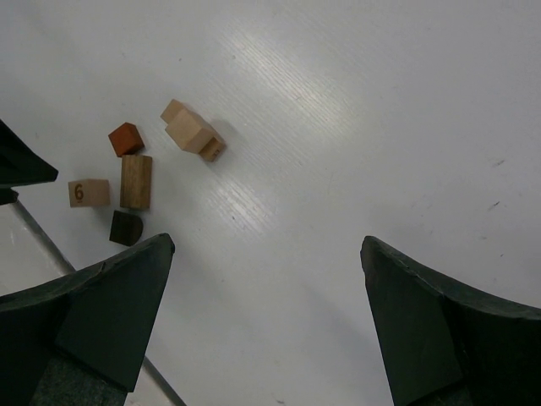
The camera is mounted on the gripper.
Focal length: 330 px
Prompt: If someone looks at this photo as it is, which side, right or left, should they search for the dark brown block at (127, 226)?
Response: Left.

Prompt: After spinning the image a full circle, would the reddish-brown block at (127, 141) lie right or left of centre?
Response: Left.

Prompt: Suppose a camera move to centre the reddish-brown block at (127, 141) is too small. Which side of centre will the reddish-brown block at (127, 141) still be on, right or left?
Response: Left.

